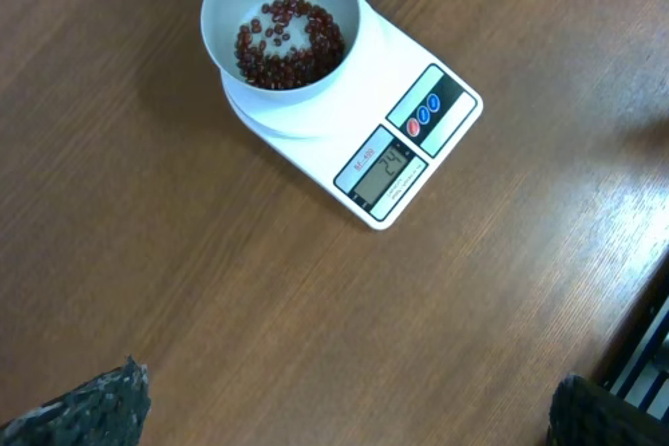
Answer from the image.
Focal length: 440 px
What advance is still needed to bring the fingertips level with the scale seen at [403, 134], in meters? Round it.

0.31m more.

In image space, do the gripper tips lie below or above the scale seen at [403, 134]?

The gripper tips appear below the scale seen at [403, 134] in the camera image.

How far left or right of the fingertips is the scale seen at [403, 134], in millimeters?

41mm right.

